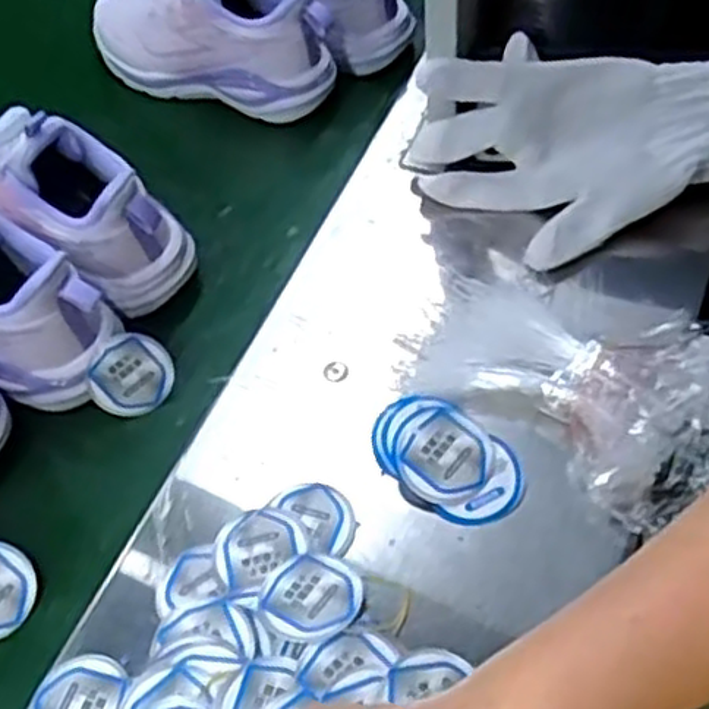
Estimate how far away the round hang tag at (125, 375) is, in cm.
54.0
